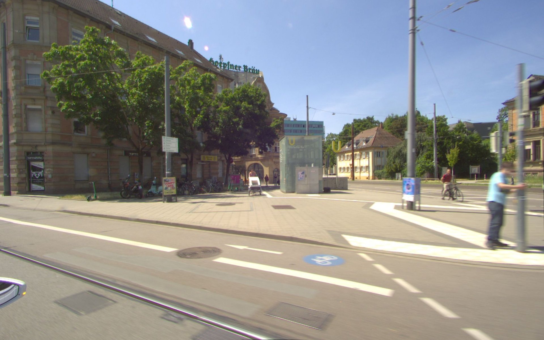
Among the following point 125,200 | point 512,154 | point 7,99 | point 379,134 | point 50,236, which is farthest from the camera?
point 379,134

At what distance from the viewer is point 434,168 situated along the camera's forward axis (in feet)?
158

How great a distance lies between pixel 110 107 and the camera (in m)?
19.9

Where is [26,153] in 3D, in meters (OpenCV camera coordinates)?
(-19.95, -1.66, 22.61)

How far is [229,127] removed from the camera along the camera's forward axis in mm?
28732

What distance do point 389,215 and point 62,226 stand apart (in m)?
10.7

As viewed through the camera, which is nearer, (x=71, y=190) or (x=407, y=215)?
(x=407, y=215)

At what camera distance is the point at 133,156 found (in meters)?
29.1

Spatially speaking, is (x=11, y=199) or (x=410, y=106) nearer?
(x=410, y=106)

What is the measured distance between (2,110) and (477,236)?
111 ft

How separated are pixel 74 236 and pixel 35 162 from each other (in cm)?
2132

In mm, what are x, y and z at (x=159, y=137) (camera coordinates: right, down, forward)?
(-8842, -2857, 21770)

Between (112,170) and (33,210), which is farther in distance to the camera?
(112,170)

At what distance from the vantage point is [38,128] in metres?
22.6

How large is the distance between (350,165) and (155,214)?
223 ft

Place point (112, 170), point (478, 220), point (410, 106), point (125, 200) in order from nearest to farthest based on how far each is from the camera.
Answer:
point (478, 220), point (410, 106), point (125, 200), point (112, 170)

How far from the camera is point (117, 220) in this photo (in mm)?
10095

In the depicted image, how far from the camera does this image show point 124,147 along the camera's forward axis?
92.6ft

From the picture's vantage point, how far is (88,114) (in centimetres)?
2135

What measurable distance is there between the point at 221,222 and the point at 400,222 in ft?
18.0

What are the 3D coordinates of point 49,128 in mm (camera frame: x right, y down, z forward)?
(-18328, -3693, 22906)

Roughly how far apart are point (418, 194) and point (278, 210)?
564 centimetres

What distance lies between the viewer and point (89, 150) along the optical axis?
25364 millimetres
